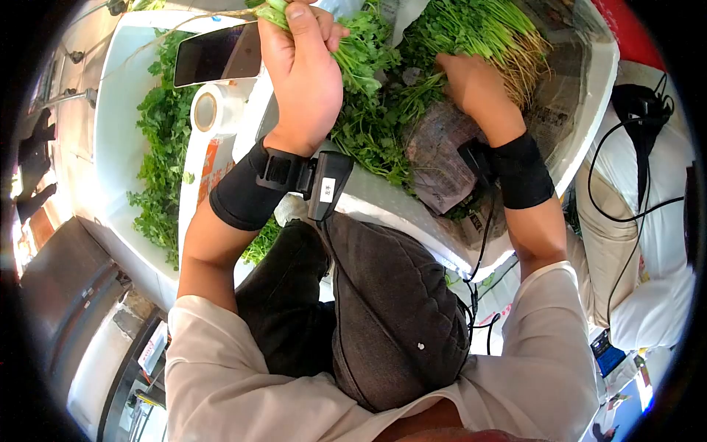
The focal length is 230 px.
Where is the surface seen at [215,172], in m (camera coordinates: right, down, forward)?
(-0.235, -0.076, 0.317)

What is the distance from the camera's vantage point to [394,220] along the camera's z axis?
11.24 inches

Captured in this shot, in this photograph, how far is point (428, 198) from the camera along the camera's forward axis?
39.8 centimetres

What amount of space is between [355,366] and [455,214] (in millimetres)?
358

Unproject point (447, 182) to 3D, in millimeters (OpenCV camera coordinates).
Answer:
(161, -65, 377)

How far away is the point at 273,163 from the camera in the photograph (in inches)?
7.43

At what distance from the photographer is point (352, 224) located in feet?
0.880

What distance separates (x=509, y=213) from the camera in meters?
0.256

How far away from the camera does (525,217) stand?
8.99 inches

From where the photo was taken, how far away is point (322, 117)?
0.559 ft

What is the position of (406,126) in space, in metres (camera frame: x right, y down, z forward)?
(0.089, -0.167, 0.380)

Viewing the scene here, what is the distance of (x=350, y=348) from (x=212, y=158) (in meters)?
0.317

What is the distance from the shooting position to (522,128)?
20.1 cm

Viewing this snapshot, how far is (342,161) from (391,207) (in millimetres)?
125

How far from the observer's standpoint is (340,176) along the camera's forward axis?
0.210 meters

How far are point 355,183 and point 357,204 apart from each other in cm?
5.6
